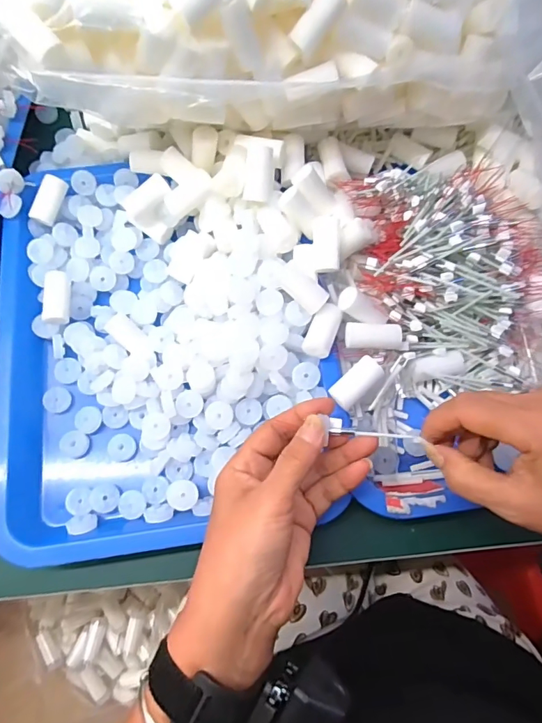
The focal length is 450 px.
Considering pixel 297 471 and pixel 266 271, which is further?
pixel 266 271

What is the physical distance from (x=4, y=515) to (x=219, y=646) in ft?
0.604

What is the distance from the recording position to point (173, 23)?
279 mm

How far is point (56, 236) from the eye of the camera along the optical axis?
1.292 ft

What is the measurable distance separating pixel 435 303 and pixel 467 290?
0.080 feet

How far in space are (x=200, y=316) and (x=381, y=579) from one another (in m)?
0.338

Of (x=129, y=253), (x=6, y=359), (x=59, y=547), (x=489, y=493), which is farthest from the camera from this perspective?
(x=129, y=253)

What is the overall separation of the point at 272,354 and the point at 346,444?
88mm

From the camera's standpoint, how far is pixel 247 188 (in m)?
0.348

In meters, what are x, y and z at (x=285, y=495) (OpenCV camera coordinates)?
(0.008, 0.075, 0.251)

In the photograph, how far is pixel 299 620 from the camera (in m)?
0.404

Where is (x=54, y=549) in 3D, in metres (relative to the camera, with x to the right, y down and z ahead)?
(-0.151, 0.131, 0.314)

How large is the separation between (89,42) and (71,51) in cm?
1.4

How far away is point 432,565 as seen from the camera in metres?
0.478

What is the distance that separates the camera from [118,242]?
38.9 cm

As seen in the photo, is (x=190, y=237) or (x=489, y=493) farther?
(x=190, y=237)

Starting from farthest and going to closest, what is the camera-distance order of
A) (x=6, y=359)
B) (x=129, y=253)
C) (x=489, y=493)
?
(x=129, y=253)
(x=6, y=359)
(x=489, y=493)

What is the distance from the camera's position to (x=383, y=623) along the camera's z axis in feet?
1.303

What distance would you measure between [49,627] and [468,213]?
70.1 cm

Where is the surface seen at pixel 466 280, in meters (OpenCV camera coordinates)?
(0.150, -0.062, 0.346)

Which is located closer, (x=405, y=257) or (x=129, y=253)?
(x=405, y=257)

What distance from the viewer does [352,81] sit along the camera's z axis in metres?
0.332

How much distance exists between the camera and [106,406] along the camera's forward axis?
13.90 inches
